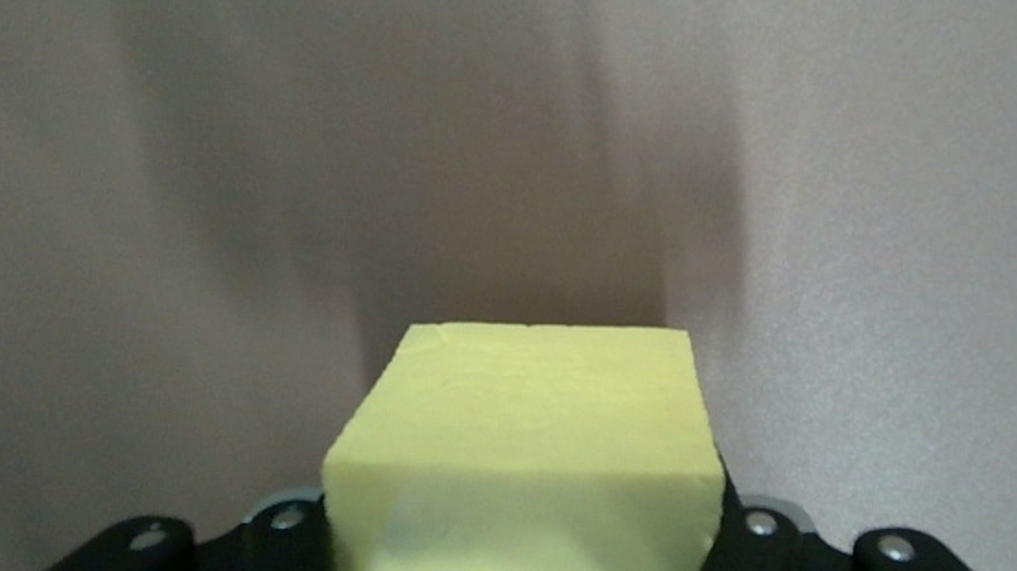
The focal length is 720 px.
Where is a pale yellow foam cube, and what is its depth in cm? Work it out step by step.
Pixel: (524, 476)
Edges: (325, 482), (723, 482)
Apparent size = 723 − 325 = 398 px
True size ≈ 6.3 cm
Distance from the camera = focal length × true size ÷ apparent size = 720 × 6.3 ÷ 398 = 11.4 cm
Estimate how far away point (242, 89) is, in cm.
17.4
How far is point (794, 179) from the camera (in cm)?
16.8
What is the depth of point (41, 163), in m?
0.182
